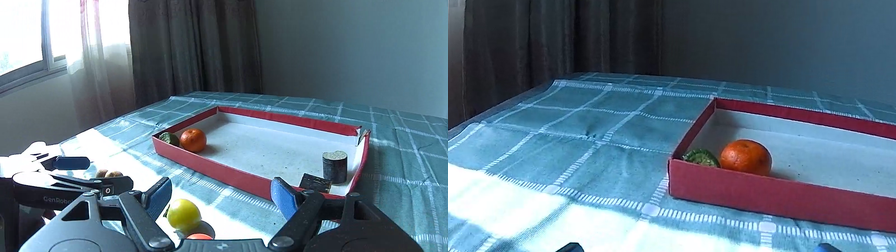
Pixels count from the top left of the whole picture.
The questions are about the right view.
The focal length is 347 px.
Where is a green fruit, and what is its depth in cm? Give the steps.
Location: (702, 157)
Endpoints: (684, 153), (718, 159)
Span in pixels = √((718 - 684)² + (159 - 153)²) = 35 px
Real span ≈ 2.7 cm
Depth = focal length · real span / span in pixels = 347 · 2.7 / 35 = 26.8 cm
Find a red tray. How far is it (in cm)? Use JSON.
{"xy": [802, 199], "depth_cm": 24.8}
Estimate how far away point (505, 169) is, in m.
0.298
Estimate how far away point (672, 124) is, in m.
0.429
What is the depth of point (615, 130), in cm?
40.0
